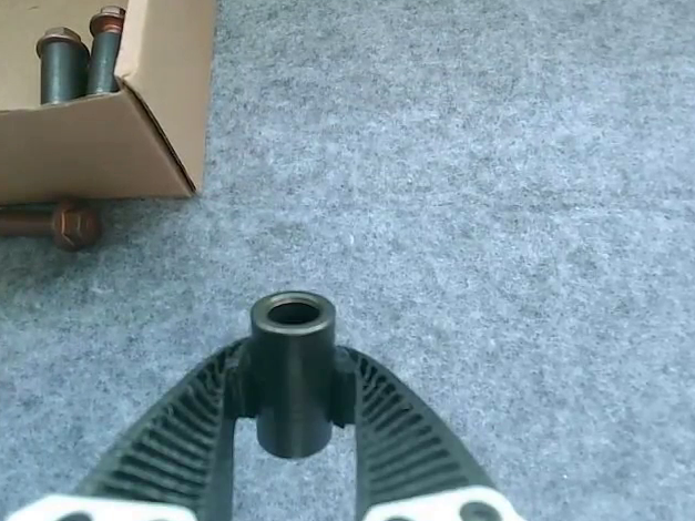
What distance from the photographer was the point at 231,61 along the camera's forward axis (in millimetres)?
225

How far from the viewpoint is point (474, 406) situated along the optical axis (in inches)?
6.44

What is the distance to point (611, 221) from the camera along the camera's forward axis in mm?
185

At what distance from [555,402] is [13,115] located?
18.8 centimetres

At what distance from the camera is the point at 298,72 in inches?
8.62

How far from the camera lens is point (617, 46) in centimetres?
21.6

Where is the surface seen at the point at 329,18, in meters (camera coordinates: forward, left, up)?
(0.230, 0.008, 0.111)

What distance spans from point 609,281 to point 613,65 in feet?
0.324

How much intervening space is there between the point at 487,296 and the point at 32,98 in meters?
0.217

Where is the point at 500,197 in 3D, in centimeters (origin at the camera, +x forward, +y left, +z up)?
(19.1, -5.9, 2.4)

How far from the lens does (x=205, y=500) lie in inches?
3.15

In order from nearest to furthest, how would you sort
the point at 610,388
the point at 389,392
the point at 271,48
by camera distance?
the point at 389,392 → the point at 610,388 → the point at 271,48

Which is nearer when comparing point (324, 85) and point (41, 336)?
point (41, 336)

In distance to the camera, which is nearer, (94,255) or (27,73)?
(94,255)

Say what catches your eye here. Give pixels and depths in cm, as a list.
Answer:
- loose bolt (47,224): 18.7 cm

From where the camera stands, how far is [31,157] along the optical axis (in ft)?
0.554

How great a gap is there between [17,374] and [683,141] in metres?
0.266

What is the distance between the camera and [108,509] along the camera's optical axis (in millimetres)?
73
